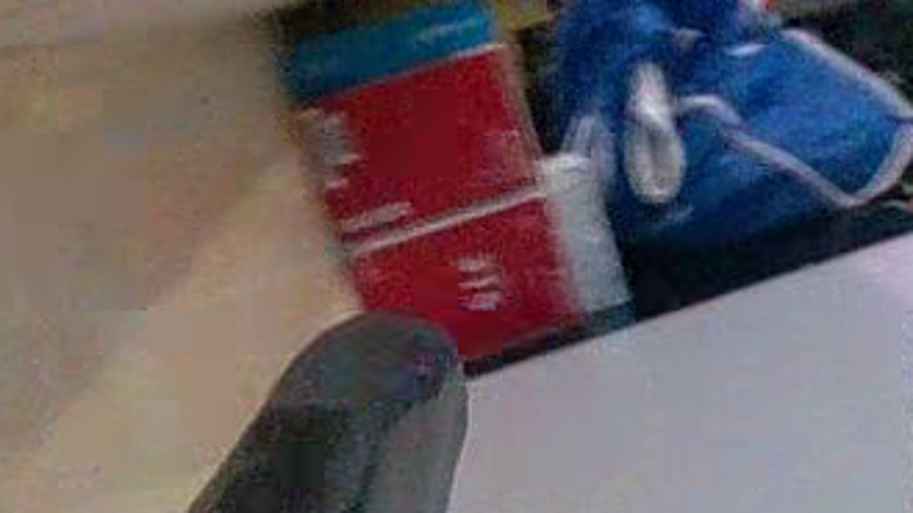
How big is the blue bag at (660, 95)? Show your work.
Physical size: about 25.6 cm
Opposite edges: (562, 27), (829, 212)
Size in the image = sqrt((829 - 562)^2 + (212 - 27)^2) = 325 px
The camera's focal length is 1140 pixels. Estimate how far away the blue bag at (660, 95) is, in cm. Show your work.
Distance = focal length * physical size / size in the image = 1140 * 25.6 / 325 = 89.8 cm
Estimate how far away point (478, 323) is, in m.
0.805
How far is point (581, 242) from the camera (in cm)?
81.5
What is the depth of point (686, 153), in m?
0.847
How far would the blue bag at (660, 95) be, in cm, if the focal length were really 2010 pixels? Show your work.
Distance = focal length * physical size / size in the image = 2010 * 25.6 / 325 = 158.3 cm
